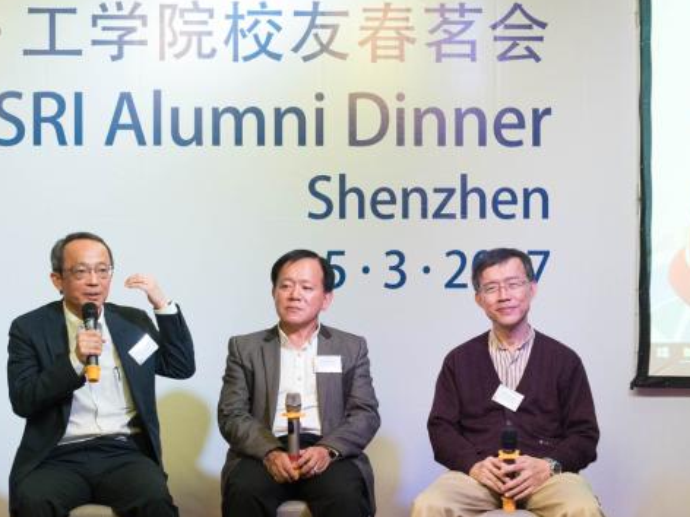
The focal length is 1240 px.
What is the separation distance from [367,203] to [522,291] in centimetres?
120

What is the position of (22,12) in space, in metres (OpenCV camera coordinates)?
(-1.29, -0.98, 4.94)

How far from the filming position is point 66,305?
4.07 metres

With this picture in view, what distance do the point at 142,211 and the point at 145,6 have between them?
2.69 ft

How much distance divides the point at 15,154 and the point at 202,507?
1603mm

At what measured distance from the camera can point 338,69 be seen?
5.04 metres

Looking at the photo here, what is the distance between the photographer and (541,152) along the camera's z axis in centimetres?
509

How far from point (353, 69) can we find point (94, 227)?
48.0 inches

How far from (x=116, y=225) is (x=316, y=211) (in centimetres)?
80

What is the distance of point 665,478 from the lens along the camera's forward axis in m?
5.11

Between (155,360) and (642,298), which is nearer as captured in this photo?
(155,360)

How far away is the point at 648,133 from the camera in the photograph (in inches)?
198

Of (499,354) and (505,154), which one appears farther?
(505,154)

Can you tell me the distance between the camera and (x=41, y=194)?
4919mm

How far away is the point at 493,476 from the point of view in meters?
3.75

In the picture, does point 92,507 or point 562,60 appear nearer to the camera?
point 92,507

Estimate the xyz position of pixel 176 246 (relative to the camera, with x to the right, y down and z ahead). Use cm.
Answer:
(-68, -5, 496)

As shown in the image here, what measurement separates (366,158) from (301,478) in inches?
65.4

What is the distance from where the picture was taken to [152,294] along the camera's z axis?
3.99 metres

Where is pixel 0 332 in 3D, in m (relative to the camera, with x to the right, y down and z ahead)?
(-1.38, 0.30, 4.92)

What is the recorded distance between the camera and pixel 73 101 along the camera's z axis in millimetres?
4938
